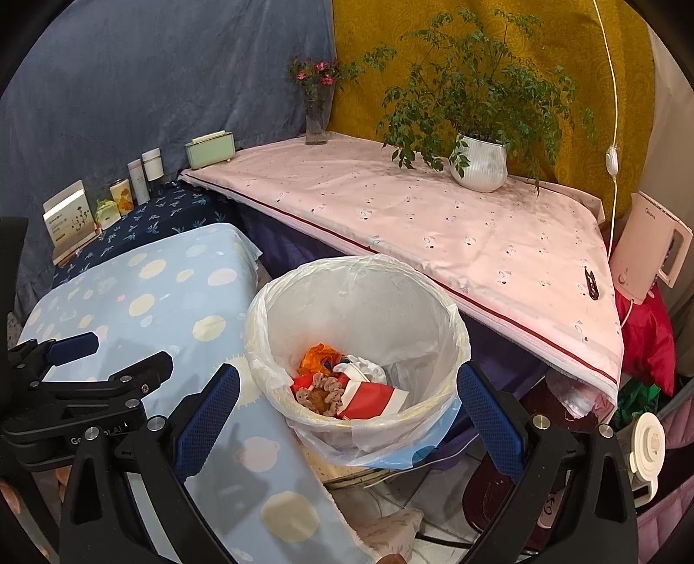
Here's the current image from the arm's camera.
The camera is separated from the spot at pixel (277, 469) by 18.6cm.
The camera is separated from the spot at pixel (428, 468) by 77.0cm.
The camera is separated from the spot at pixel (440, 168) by 60.8cm.
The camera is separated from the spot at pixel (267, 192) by 54.4cm.
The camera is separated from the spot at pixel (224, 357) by 27.3cm.
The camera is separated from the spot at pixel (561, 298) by 29.3cm.
